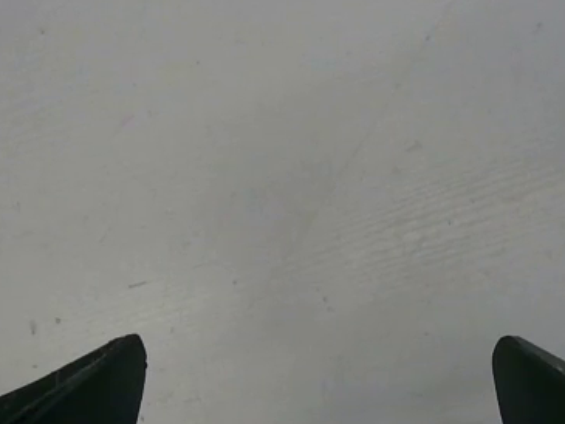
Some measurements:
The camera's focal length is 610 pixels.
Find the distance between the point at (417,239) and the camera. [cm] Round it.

27 cm

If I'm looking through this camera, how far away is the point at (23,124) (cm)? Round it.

34 cm

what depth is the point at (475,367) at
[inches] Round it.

10 in

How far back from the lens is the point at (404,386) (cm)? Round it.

26 cm

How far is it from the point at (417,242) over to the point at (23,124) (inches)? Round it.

8 in

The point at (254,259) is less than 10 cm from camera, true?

No

